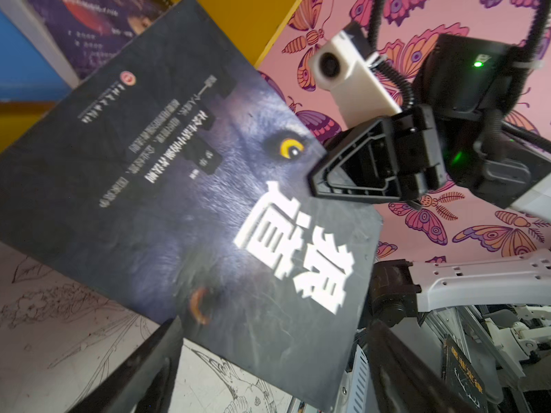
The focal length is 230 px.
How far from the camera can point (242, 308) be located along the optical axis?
0.131 meters

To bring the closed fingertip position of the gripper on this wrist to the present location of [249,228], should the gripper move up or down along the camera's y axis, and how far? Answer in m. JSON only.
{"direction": "up", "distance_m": 0.037}

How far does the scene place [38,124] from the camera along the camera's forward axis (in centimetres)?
9.6

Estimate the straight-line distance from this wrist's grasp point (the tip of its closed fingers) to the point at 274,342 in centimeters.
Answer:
4.9

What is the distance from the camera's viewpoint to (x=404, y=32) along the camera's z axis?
53.0 cm

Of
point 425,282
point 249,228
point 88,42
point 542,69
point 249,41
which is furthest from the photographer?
point 542,69

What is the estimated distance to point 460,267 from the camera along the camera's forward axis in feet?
1.231

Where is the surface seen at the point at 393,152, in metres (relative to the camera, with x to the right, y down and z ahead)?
(0.099, -0.043, 0.196)

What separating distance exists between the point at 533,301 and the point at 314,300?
1.253 feet

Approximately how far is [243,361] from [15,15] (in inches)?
10.66

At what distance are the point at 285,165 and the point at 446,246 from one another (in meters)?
0.672

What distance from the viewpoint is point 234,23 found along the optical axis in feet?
1.004

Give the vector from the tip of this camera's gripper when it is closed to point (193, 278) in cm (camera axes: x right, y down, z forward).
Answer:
(-4.0, -1.4, 2.5)

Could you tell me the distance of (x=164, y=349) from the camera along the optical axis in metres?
0.080

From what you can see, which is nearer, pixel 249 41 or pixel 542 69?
pixel 249 41

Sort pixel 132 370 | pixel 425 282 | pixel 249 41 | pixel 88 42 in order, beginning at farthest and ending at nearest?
pixel 425 282
pixel 249 41
pixel 88 42
pixel 132 370

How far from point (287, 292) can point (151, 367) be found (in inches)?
3.46

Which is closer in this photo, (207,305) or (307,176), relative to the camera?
(207,305)

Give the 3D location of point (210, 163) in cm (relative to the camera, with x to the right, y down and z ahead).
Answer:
(-3.8, -2.3, 13.3)

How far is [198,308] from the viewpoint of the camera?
0.389 ft

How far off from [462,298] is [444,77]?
12.32 inches

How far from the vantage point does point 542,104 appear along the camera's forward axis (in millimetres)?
472

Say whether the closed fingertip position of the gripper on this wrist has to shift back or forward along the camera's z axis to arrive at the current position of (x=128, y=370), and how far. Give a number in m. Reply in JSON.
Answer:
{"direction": "back", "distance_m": 0.027}

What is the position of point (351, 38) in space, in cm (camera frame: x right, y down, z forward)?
(6.2, -12.9, 18.8)

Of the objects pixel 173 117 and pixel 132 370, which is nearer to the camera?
pixel 132 370

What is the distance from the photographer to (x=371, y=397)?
1.338 feet

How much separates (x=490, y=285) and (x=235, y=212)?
1.345 feet
